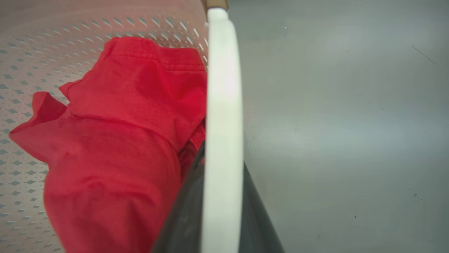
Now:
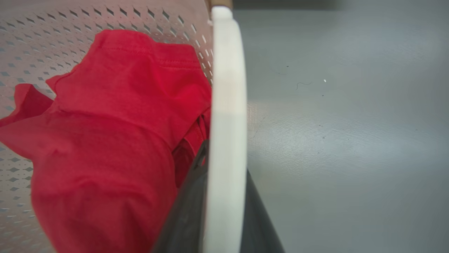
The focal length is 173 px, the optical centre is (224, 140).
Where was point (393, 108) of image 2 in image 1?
[340, 38]
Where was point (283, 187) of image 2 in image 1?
[276, 95]
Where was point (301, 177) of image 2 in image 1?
[286, 87]
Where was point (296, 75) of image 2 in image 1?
[278, 26]
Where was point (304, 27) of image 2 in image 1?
out of view
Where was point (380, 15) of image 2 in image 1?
out of view
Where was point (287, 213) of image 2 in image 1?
[279, 110]
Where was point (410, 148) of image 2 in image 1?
[354, 60]
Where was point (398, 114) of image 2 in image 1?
[343, 41]
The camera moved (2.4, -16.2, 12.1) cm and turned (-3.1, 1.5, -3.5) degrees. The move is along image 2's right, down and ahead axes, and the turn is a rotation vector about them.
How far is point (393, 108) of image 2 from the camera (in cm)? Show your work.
Same point in image 1: (340, 38)
Lens distortion: too large to triangulate
Depth ≈ 20.1 cm
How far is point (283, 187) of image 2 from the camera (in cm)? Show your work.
Same point in image 1: (276, 95)
Lens distortion: small
With the camera's turn undone = (276, 95) rotated by (3.1, -1.5, 3.5) degrees = (275, 88)
Disparity in y = 88 - 187 = -99 px
Pixels from centre = 88 - 140 = -52 px
Depth = (focal length × move down - pixels from centre × move ahead) / disparity = (173 × (-16.2) - (-52) × 12.1) / (-99) = (-2802.6 - (-629.2)) / (-99) = -2173.4 / (-99) = 22.0 cm
